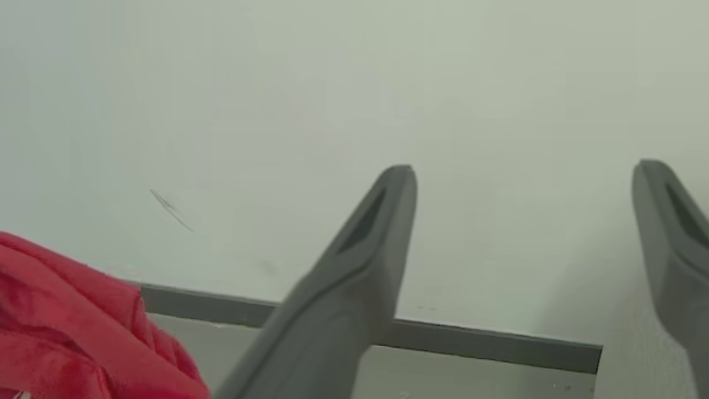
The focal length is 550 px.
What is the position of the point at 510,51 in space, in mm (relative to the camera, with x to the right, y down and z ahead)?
(112, -108, 383)

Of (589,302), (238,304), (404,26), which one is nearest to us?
(404,26)

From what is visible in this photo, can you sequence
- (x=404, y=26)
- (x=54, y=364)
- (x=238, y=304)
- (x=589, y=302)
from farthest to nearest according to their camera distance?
(x=238, y=304), (x=589, y=302), (x=404, y=26), (x=54, y=364)

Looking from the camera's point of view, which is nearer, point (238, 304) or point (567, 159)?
point (567, 159)

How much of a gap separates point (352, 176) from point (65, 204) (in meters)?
0.332

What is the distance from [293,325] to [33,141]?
619 mm

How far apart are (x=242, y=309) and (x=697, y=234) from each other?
25.18 inches

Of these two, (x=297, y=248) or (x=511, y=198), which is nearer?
(x=511, y=198)

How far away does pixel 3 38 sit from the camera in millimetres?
544

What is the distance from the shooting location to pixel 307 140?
499mm

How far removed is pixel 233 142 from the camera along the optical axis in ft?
1.735

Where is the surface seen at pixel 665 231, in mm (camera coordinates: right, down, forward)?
(47, 5, 76)

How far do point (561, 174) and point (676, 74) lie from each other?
123 millimetres

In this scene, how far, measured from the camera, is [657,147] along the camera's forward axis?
38.6 cm

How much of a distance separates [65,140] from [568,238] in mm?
486

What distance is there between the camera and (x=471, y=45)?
392 millimetres

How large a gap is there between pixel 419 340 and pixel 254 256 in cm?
19.7

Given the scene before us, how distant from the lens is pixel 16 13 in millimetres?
522

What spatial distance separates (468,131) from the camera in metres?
0.437

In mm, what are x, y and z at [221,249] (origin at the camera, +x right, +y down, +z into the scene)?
(-132, 51, 627)

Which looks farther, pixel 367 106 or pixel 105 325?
pixel 367 106

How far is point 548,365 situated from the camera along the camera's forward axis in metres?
0.576

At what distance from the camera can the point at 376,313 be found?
0.088 metres
